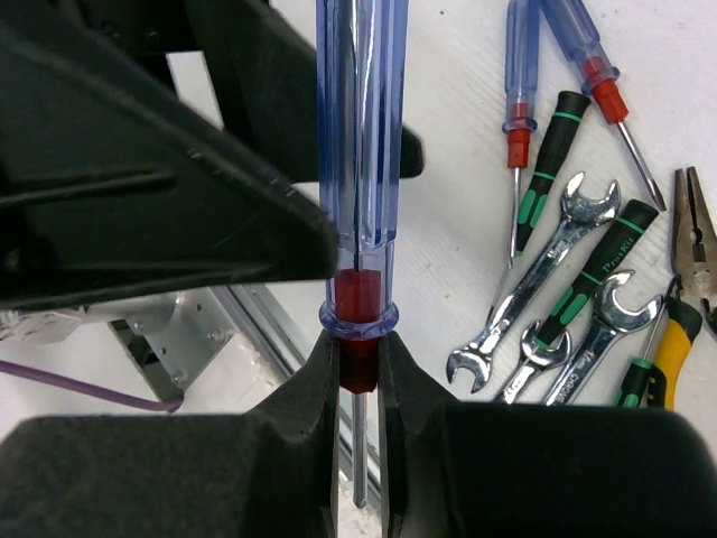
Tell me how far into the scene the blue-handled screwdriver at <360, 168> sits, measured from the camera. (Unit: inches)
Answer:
Approximately 4.2 in.
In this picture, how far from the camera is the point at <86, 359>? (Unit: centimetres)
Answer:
Approximately 45.3 cm.
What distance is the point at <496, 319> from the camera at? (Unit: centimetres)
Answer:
Approximately 28.2 cm.
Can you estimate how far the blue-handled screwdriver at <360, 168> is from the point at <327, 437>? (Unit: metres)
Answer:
Approximately 0.061 m.
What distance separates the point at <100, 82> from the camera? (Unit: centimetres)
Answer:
Approximately 7.8 cm.
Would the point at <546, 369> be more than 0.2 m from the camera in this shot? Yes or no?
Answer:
Yes.
